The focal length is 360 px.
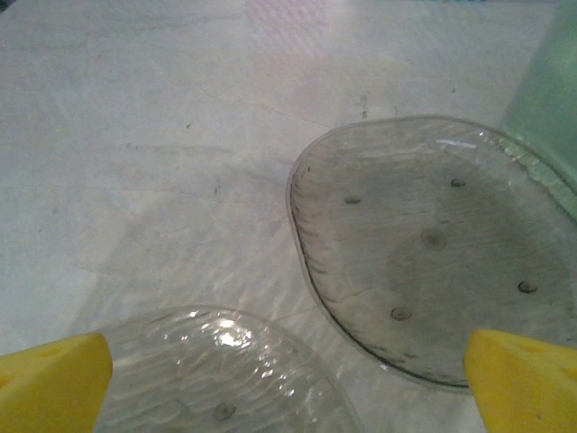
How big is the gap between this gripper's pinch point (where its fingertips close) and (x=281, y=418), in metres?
0.053

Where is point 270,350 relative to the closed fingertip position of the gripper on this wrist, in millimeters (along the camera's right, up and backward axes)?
(-6, -19, -51)

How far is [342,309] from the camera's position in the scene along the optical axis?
15.5cm

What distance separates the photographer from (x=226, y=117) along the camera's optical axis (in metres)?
0.235

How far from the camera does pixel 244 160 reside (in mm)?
211

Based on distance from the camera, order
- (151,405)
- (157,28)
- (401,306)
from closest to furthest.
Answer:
(151,405)
(401,306)
(157,28)

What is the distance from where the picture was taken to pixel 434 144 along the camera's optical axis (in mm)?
222

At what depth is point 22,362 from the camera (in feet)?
0.244

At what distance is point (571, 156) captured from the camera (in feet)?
0.707

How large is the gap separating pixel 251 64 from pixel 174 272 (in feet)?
0.606

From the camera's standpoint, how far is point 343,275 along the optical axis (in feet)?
0.542

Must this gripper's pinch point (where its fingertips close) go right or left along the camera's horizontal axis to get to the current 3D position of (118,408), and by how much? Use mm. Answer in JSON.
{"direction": "left", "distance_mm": 62}

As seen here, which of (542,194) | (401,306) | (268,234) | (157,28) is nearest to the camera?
(401,306)

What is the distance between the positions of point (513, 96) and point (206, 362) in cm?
27.3

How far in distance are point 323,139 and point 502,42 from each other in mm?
210

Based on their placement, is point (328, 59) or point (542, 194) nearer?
point (542, 194)

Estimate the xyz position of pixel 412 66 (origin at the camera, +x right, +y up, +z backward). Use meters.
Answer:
(0.102, 0.120, -0.278)

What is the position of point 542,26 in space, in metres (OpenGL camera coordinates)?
(0.239, 0.176, -0.323)

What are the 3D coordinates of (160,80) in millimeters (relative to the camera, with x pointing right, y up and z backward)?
(-91, 101, -260)

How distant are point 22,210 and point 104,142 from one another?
2.36 inches

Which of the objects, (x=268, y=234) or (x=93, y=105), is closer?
(x=268, y=234)

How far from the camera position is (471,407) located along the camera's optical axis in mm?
132

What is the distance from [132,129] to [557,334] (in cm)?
25.0

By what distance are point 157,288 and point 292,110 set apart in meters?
0.147

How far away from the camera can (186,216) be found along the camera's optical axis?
0.185m

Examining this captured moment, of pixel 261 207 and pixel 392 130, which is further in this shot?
pixel 392 130

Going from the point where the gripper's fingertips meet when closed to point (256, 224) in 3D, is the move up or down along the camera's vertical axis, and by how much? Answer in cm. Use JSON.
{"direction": "up", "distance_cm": 3.2}
